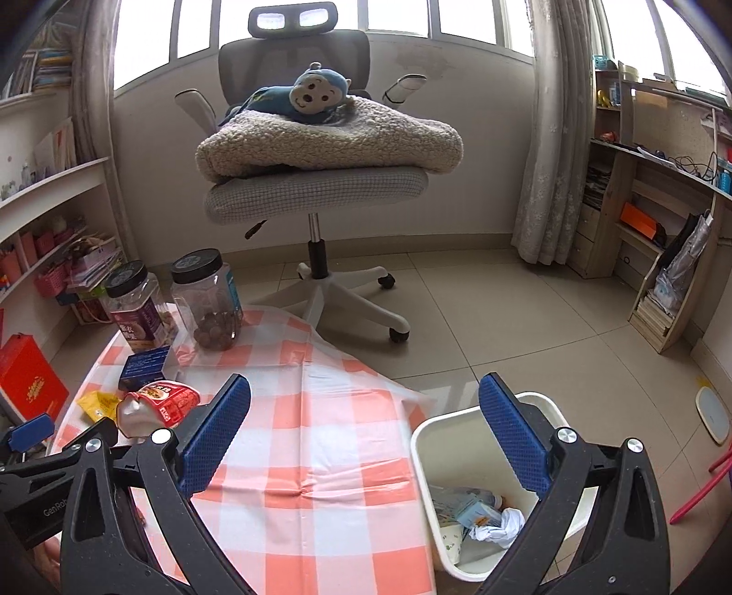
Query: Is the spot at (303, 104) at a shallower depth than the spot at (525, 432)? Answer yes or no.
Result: no
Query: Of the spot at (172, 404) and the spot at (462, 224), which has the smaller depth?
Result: the spot at (172, 404)
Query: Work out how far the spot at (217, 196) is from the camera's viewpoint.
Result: 43.4 cm
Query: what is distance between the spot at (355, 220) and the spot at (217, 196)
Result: 88.4 cm
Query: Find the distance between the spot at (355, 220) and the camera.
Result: 127.2 cm
